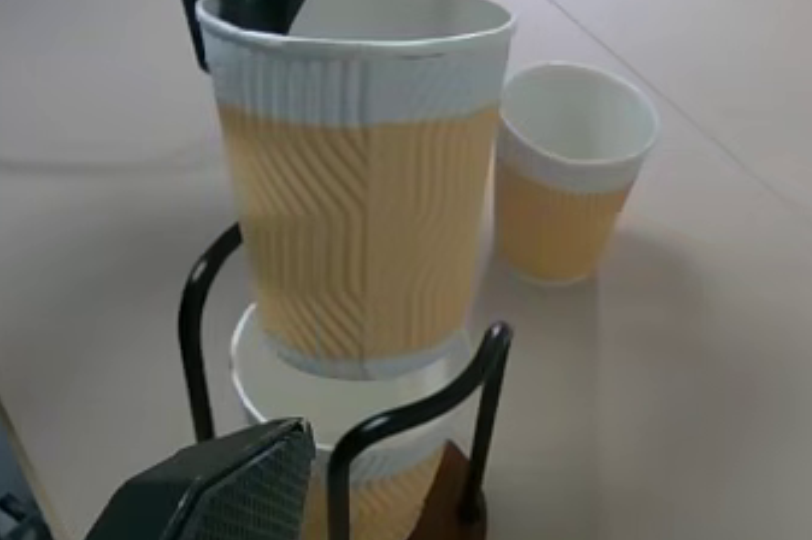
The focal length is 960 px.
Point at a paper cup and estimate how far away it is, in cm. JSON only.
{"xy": [362, 114], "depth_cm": 20.1}
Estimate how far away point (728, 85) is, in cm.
58.5
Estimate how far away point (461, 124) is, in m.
0.215
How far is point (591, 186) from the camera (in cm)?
40.0
